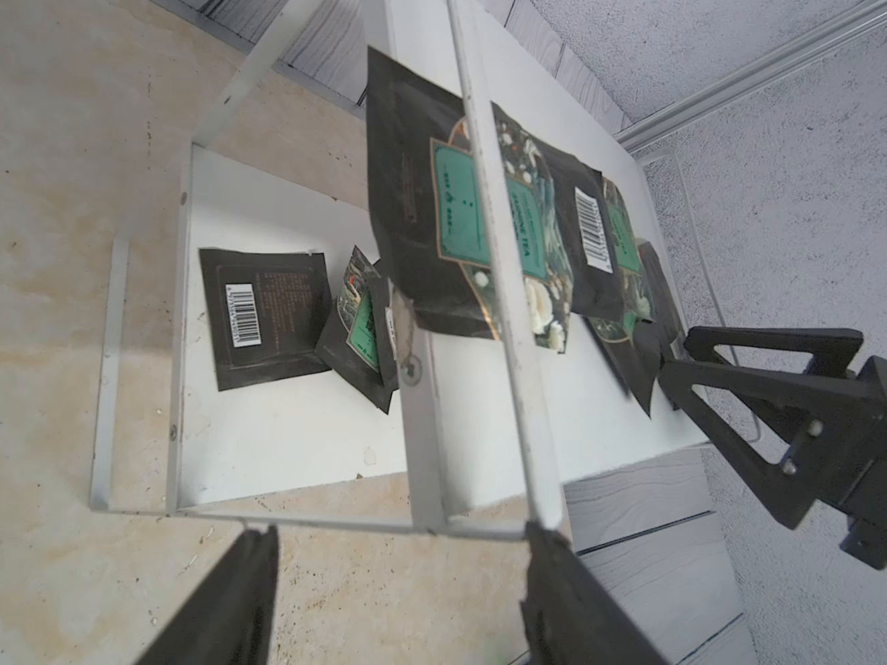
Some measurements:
In reality, the barcoded bag at (x=264, y=291) is 3 inches wide.
The range from the camera to the barcoded bag at (x=264, y=291) is 11 inches.
